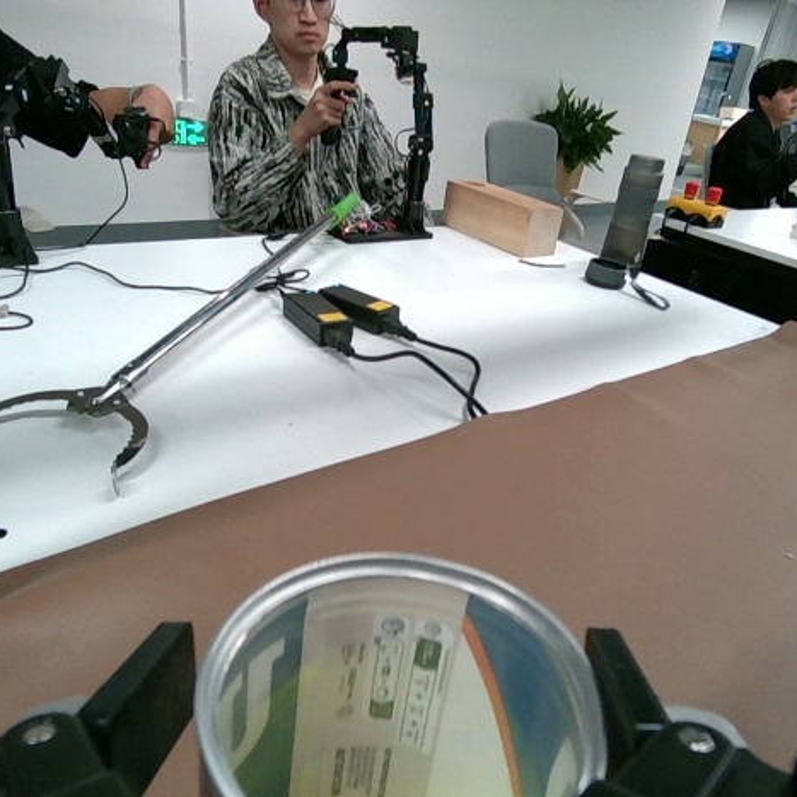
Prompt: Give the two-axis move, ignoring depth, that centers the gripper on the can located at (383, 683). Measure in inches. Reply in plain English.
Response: Lining the jaws up with the can located at (383, 683) requires a translation of 0.1 in to the left and 0.1 in down.

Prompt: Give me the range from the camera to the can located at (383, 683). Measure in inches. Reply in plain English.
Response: As far as I can tell, the can located at (383, 683) is 6.3 in from the camera.

